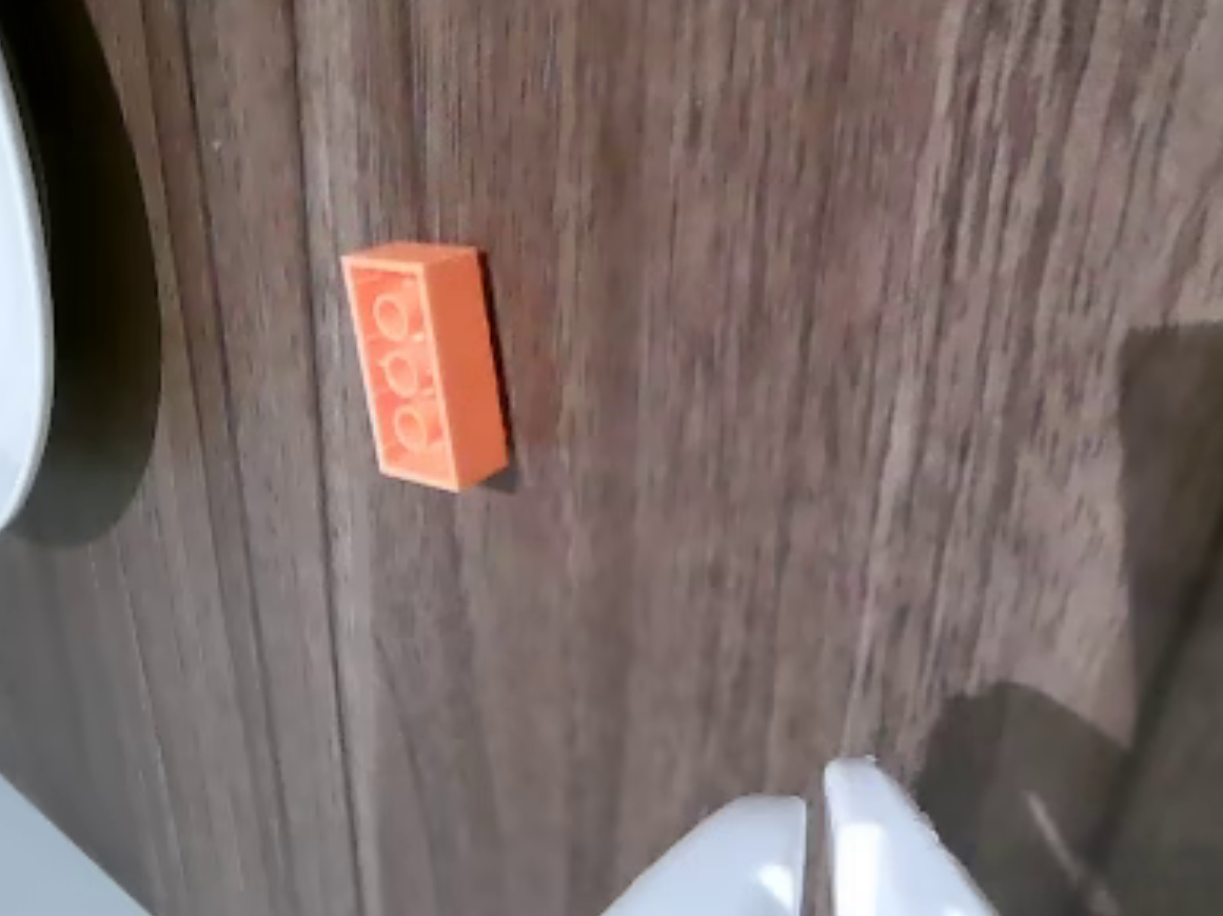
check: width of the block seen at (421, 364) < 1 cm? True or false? false
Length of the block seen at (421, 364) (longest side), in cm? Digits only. 3.7
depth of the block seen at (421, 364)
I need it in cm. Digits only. 16.0
